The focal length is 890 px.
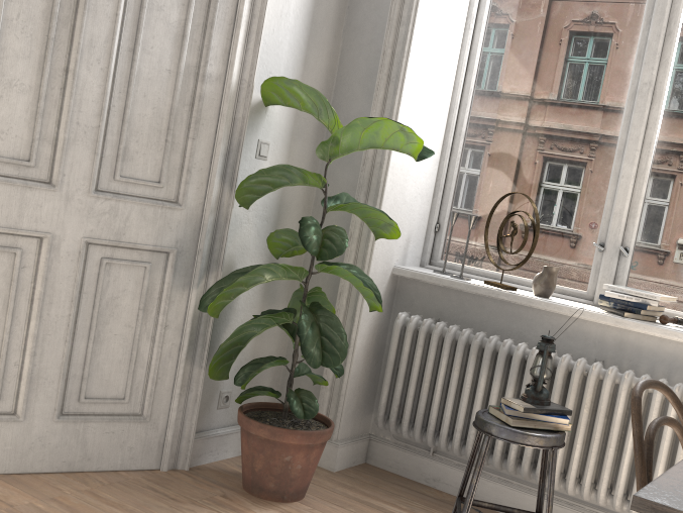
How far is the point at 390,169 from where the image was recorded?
3926mm

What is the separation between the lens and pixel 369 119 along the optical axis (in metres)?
3.36

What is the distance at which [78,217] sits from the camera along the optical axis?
3.26 meters

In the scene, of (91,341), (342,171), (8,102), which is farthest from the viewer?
(342,171)

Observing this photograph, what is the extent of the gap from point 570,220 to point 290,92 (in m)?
1.39

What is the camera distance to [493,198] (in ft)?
13.7

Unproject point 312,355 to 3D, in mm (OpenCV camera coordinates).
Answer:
(-109, 370, 3328)

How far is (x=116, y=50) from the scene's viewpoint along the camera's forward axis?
3.26 meters

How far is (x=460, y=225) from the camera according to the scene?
14.0 feet

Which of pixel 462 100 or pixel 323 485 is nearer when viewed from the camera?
pixel 323 485

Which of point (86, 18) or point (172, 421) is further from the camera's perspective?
point (172, 421)

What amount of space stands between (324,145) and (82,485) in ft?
5.15

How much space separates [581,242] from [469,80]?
95cm

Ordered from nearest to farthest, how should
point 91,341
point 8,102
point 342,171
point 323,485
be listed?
point 8,102, point 91,341, point 323,485, point 342,171

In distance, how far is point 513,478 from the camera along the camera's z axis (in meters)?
3.84

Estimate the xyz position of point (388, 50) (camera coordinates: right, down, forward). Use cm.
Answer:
(21, -89, 390)

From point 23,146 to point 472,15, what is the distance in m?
2.18

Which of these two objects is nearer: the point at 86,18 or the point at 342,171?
the point at 86,18

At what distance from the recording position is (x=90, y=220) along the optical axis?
3.29 meters

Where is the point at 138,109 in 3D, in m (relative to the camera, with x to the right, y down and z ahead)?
(-0.76, -0.55, 3.34)

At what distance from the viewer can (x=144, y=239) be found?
3414mm

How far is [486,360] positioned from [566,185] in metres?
0.89

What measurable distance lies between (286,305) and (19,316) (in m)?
1.26
